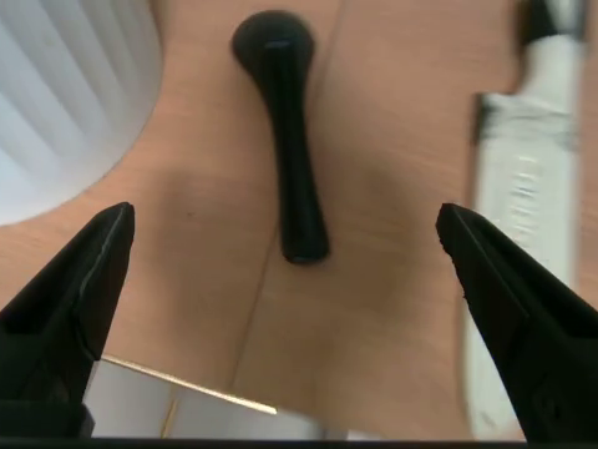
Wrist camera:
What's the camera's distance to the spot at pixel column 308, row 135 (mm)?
243
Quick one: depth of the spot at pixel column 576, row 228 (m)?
0.242
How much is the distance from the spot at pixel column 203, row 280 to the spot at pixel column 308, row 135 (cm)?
10.5
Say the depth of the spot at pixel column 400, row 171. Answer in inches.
9.6
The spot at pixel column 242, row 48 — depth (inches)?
9.3
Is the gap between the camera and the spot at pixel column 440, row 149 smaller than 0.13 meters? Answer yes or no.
No
